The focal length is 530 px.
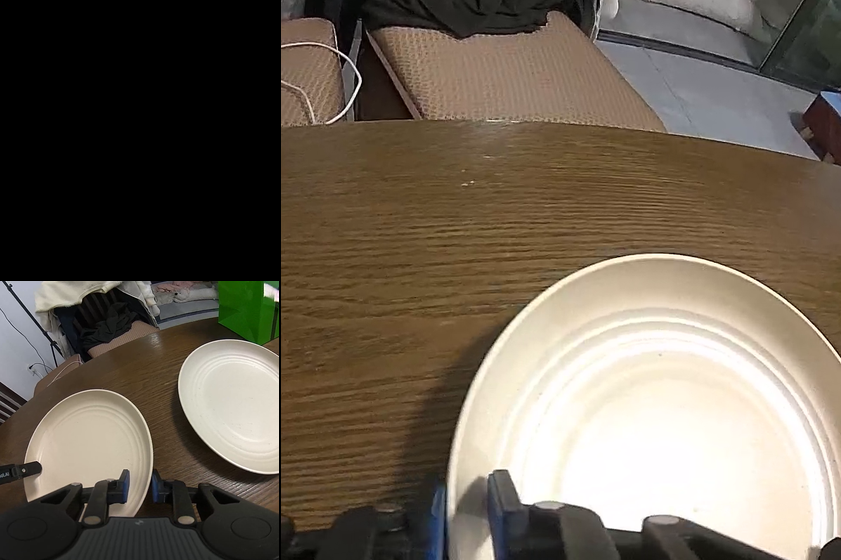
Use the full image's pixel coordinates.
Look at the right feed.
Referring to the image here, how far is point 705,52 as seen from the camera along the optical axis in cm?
211.4

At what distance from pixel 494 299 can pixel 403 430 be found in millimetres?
67

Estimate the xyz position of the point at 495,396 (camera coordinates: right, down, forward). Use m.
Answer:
(-0.022, 0.039, 0.172)

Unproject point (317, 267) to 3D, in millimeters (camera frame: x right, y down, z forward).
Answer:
(-98, -7, 199)

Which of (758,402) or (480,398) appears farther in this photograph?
(758,402)

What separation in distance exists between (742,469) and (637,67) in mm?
1861

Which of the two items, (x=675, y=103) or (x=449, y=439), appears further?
(x=675, y=103)

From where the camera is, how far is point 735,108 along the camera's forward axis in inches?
75.05

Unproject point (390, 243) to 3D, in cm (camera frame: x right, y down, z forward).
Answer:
(-7.2, -1.7, 21.6)

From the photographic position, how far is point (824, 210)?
0.34 meters

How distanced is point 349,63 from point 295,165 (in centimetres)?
55.3

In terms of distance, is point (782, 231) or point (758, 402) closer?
point (758, 402)

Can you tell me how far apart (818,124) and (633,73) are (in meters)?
0.79

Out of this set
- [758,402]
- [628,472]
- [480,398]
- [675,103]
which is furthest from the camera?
[675,103]

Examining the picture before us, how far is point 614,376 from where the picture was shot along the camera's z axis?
0.673 ft

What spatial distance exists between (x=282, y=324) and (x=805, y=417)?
231 mm

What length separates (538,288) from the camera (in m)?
0.23

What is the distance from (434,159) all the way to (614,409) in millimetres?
146

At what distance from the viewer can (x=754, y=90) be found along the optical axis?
6.806 feet

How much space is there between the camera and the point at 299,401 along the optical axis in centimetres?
16.8

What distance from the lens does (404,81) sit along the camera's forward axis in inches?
27.61

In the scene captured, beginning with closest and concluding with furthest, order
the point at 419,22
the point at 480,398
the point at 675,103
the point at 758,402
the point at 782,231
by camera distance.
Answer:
the point at 480,398, the point at 758,402, the point at 782,231, the point at 419,22, the point at 675,103

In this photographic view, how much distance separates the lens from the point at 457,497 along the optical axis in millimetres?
144
